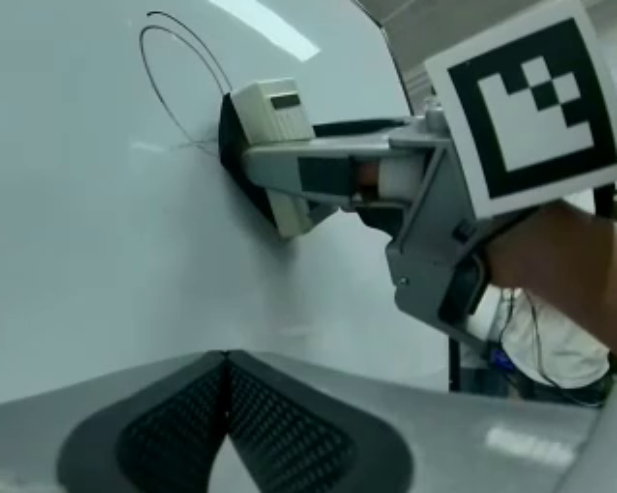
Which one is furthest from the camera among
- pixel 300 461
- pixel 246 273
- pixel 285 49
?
pixel 285 49

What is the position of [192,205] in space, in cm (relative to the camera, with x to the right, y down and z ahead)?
(-6.9, -2.4, 16.5)

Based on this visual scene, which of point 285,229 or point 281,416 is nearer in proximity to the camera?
point 281,416

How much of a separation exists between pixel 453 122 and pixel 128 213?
15.3 centimetres

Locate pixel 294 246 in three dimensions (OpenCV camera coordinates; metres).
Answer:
(-0.010, 0.000, 0.232)

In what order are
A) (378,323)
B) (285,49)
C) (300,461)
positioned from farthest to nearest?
(378,323) > (285,49) > (300,461)

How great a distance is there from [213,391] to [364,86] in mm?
424

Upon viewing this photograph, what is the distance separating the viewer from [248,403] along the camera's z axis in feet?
0.308

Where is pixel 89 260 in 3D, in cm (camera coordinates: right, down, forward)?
(-10.3, 1.0, 11.5)

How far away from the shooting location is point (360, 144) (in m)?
0.139

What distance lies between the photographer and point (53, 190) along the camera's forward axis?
10.1 centimetres

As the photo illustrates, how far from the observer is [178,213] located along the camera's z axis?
0.157 metres

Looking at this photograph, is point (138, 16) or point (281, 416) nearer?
point (281, 416)

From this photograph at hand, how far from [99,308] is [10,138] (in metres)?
0.097

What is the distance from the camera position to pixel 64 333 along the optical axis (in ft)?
0.336

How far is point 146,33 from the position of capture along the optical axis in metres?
0.145

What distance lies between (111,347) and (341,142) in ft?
0.512

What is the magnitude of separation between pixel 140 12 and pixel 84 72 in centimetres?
7.5

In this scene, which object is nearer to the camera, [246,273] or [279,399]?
[279,399]

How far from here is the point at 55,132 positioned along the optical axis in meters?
0.101

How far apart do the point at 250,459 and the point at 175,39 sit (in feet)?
0.820

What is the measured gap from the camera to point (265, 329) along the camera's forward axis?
0.200 meters

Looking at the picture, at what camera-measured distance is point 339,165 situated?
0.145 metres
